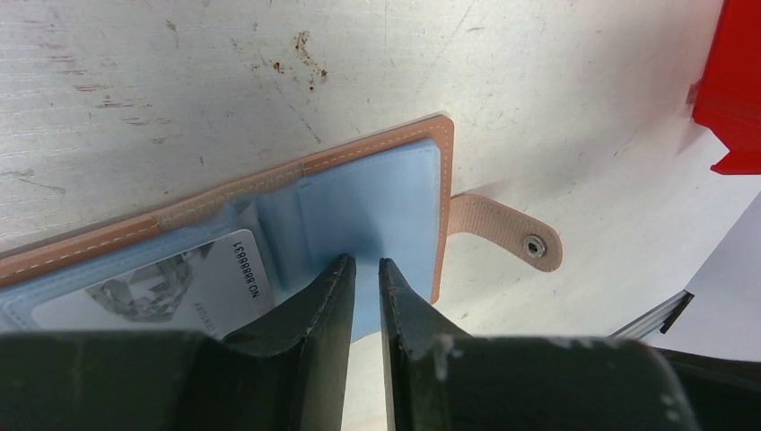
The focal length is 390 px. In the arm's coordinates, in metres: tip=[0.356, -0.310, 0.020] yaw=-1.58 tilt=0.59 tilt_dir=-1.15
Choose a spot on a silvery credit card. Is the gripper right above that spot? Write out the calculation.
Silvery credit card: pixel (202, 291)
Where the gripper would land: (361, 259)
Offset right in the picture ≈ -0.056 m
Offset up in the picture ≈ 0.018 m (measured in the arm's xy plane; from this camera angle, the point appears below the landing spot)
Picture right, in the arm's axes = (cos(yaw), sin(yaw)) = (cos(-1.58), sin(-1.58)) = (-0.009, -1.000)
Picture up, in the arm's axes = (-sin(yaw), cos(yaw)) = (1.000, -0.009)
Move = offset right × picture right + offset up × picture up = -0.056 × (-0.009, -1.000) + 0.018 × (1.000, -0.009) = (0.019, 0.056) m
New position = tip + move = (0.356, -0.310) + (0.019, 0.056) = (0.375, -0.254) m
Length of the move = √(0.019² + 0.056²) = 0.059 m
Lined up (within 0.02 m)? 0.059 ≥ 0.02, so no
